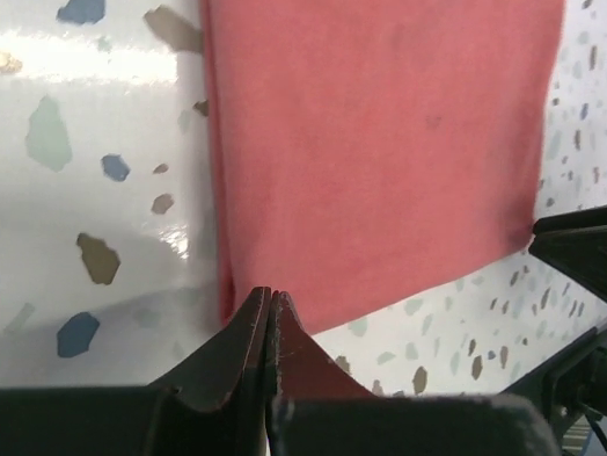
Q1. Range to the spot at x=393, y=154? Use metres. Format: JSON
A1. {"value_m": 0.225}

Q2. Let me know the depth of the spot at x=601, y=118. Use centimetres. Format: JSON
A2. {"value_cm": 41.9}

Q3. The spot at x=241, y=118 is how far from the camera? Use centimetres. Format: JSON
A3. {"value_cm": 16.8}

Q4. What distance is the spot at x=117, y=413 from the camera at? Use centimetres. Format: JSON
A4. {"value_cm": 3.2}

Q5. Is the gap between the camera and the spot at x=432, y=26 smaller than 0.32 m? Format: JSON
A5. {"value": true}

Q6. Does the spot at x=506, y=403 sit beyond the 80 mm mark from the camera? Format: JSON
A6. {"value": false}

